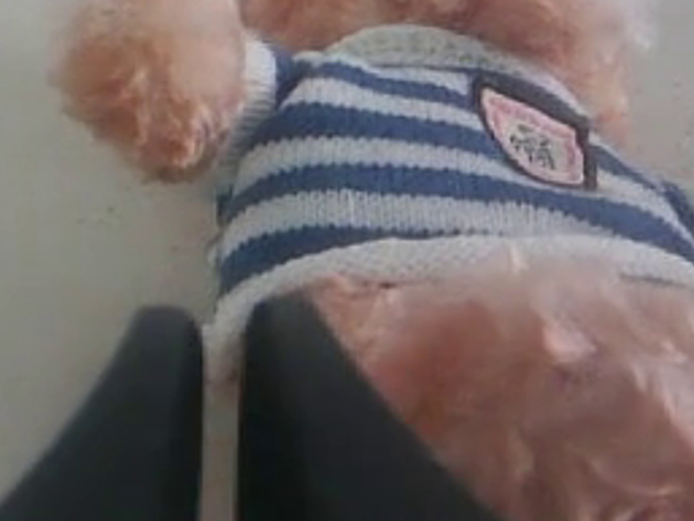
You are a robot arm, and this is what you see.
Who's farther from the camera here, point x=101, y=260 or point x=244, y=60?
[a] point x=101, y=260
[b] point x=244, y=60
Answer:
a
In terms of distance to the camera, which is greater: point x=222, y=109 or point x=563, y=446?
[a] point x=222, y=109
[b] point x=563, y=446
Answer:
a
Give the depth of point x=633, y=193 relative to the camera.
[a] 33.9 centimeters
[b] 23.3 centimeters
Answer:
a
